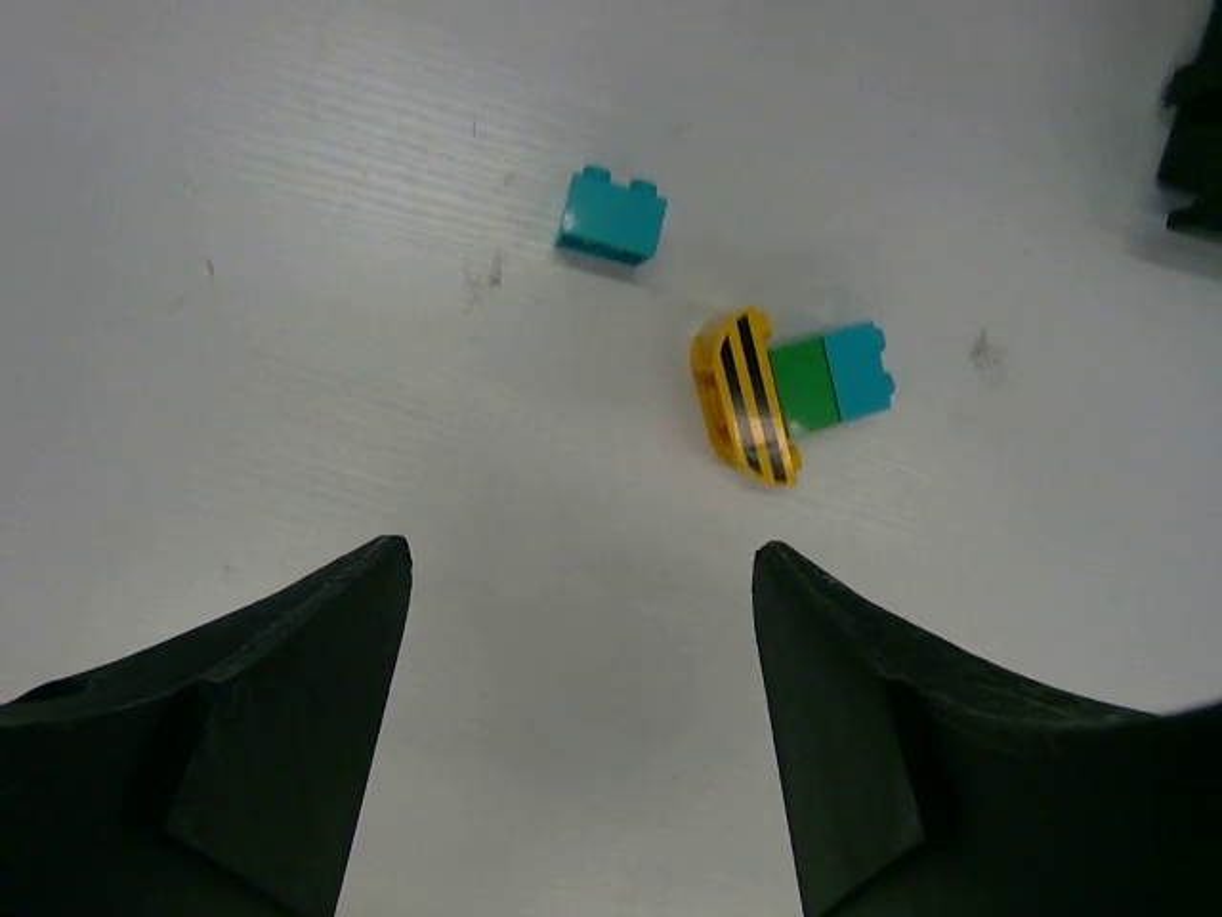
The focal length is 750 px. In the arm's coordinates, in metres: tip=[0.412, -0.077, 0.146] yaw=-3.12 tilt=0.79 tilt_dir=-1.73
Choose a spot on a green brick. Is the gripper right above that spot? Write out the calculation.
Green brick: at (799, 363)
Spot straight below the gripper: (528, 479)
Error right in the picture ≈ 0.089 m
Error up in the picture ≈ 0.041 m
Picture right, in the arm's axes = (cos(yaw), sin(yaw)) = (cos(-3.12), sin(-3.12)) = (-1.000, -0.022)
Picture up, in the arm's axes = (-sin(yaw), cos(yaw)) = (0.022, -1.000)
Move = error right · picture right + error up · picture up = 0.089 · (-1.000, -0.022) + 0.041 · (0.022, -1.000) = (-0.088, -0.043) m
Goal = tip + move = (0.412, -0.077) + (-0.088, -0.043) = (0.324, -0.120) m
Distance to move = √((-0.088)² + (-0.043)²) = 0.098 m
Lined up (within 0.02 m)? 0.098 ≥ 0.02, so no
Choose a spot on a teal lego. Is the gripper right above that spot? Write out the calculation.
Teal lego: at (613, 220)
Spot straight below the gripper: (528, 479)
Error right in the picture ≈ 0.026 m
Error up in the picture ≈ 0.086 m
Picture right, in the arm's axes = (cos(yaw), sin(yaw)) = (cos(-3.12), sin(-3.12)) = (-1.000, -0.022)
Picture up, in the arm's axes = (-sin(yaw), cos(yaw)) = (0.022, -1.000)
Move = error right · picture right + error up · picture up = 0.026 · (-1.000, -0.022) + 0.086 · (0.022, -1.000) = (-0.024, -0.087) m
Goal = tip + move = (0.412, -0.077) + (-0.024, -0.087) = (0.388, -0.164) m
Distance to move = √((-0.024)² + (-0.087)²) = 0.090 m
Lined up (within 0.02 m)? 0.090 ≥ 0.02, so no
